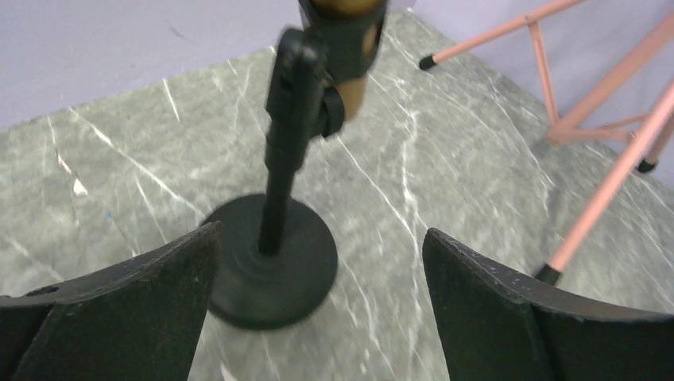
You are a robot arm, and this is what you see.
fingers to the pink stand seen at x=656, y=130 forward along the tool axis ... 13.9cm
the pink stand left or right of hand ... right
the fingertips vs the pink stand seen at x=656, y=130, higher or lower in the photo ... lower
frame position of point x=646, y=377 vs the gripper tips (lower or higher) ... lower
